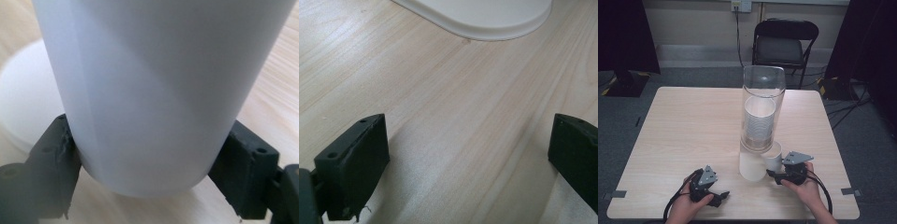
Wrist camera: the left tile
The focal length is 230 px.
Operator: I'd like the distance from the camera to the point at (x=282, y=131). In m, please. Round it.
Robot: 0.15
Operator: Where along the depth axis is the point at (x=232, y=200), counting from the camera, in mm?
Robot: 82
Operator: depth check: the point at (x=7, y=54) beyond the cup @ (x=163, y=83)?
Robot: Yes.
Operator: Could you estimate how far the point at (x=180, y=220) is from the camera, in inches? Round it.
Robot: 5
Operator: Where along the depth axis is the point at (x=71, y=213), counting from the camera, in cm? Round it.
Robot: 11
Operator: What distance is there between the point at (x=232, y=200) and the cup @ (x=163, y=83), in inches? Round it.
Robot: 2
